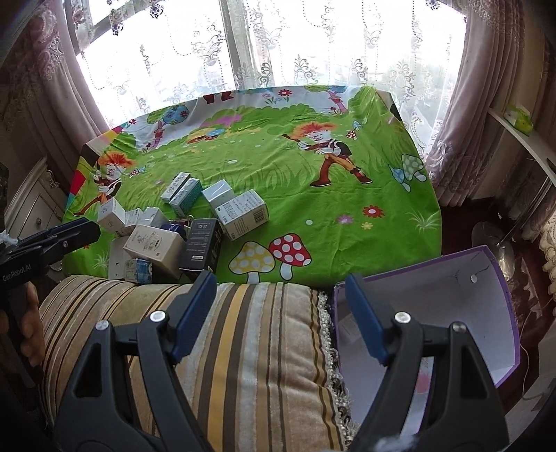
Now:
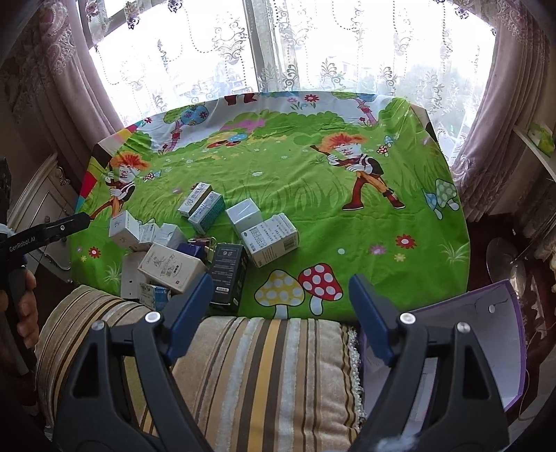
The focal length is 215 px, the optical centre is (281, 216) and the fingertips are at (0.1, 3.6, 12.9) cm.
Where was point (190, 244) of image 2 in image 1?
[170, 224]
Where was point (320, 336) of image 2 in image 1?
[287, 294]
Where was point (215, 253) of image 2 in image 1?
[192, 228]
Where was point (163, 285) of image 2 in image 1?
[145, 258]
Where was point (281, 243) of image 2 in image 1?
[251, 215]
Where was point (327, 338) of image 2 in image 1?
[294, 297]
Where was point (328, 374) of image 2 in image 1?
[293, 328]
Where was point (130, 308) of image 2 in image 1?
[113, 285]
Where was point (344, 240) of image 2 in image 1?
[311, 212]
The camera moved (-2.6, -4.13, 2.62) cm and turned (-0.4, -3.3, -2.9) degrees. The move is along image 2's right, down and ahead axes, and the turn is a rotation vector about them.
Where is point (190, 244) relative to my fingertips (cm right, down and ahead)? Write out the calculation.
Match in image 1: (170, 224)
Lens distortion: too large to triangulate
Depth ≈ 30.5 cm
Right of the camera ≈ -14.0 cm
Down from the camera ≈ 4.4 cm
Offset = (right, down, depth) − fingertips = (-14.0, 4.4, 30.5) − (0.1, 3.6, 12.9) = (-14.1, 0.8, 17.6) cm
Would the fingertips close on that exact spot? no
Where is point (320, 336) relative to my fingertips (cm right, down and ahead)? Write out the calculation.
Match in image 1: (287, 294)
Lens distortion: too large to triangulate
Depth ≈ 19.8 cm
Right of the camera ≈ 4.2 cm
Down from the camera ≈ 12.7 cm
Offset = (right, down, depth) − fingertips = (4.2, 12.7, 19.8) − (0.1, 3.6, 12.9) = (4.1, 9.1, 6.9) cm
Would the fingertips close on that exact spot? no
